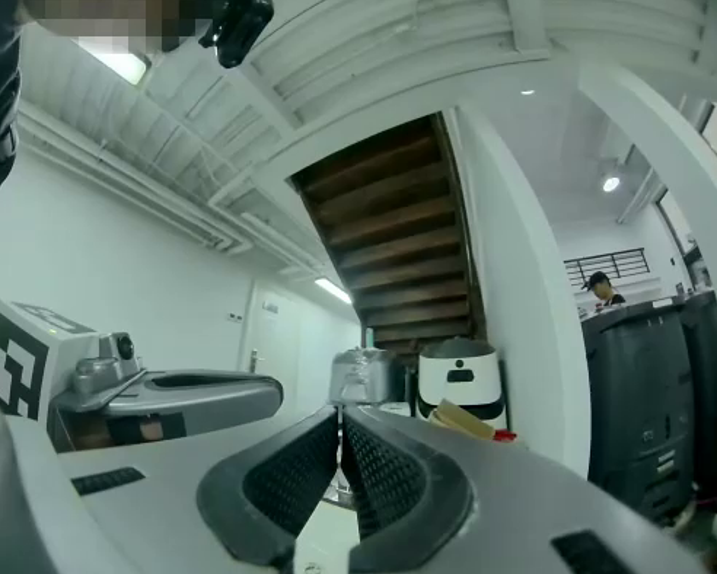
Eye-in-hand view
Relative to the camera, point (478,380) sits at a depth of 3.8 ft.
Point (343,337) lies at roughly 13.8 ft from the camera.
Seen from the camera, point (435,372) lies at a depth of 4.2 ft.
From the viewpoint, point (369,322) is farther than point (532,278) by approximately 5.7 ft.
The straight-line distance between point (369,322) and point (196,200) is 7.6 ft.
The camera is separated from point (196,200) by 6.2 ft.
